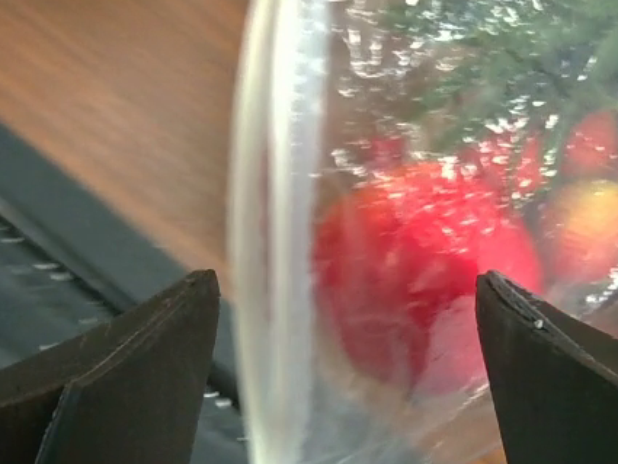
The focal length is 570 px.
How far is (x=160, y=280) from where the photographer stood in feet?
0.867

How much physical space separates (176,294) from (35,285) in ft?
0.542

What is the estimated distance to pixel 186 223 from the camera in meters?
0.259

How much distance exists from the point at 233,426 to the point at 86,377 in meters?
0.208

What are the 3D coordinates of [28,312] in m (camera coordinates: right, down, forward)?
(-0.125, 0.036, 0.265)

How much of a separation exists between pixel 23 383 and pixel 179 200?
0.599 feet

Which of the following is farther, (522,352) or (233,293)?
(233,293)

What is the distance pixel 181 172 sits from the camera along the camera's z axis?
255mm

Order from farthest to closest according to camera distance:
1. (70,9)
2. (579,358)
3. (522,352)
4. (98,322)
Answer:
(98,322)
(70,9)
(522,352)
(579,358)

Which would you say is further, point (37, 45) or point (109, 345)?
point (37, 45)

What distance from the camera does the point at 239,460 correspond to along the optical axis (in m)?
0.279

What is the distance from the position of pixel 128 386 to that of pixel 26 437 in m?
0.029

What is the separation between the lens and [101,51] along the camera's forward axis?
0.246 metres

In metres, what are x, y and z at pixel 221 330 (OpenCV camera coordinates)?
(-0.040, 0.046, 0.269)

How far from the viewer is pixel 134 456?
9.7 cm

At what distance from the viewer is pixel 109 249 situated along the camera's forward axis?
26.1 cm

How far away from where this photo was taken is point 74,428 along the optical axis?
0.077 meters

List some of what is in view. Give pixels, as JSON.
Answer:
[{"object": "zip strip", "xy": [253, 264]}]
